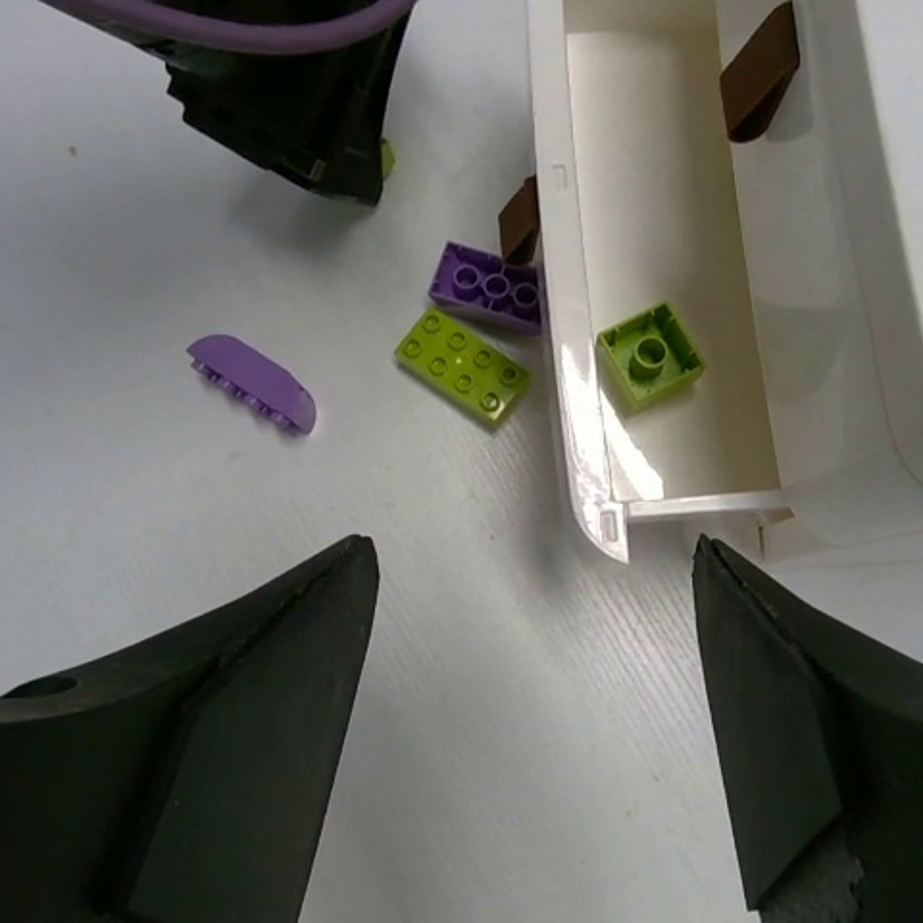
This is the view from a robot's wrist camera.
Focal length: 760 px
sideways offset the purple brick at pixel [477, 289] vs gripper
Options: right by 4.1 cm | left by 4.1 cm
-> left by 4.1 cm
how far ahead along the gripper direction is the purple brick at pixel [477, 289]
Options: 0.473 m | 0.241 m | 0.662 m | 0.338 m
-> 0.241 m
